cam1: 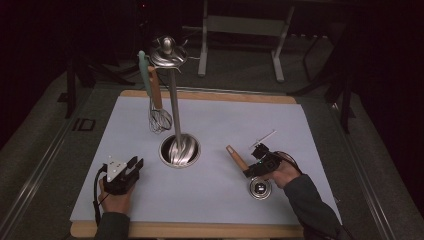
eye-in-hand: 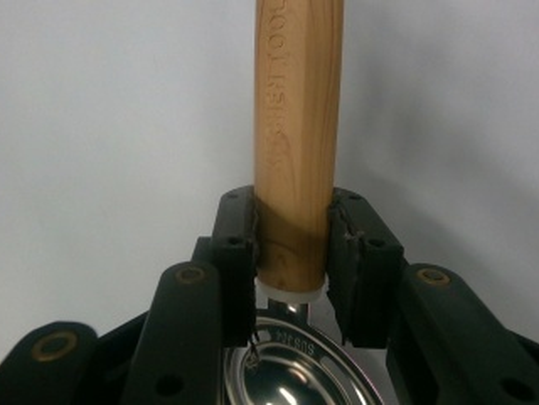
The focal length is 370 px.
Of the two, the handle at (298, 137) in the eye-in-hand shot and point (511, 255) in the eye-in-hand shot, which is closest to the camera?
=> The handle at (298, 137) in the eye-in-hand shot.
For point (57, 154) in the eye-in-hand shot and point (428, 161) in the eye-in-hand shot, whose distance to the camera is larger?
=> Point (57, 154) in the eye-in-hand shot.
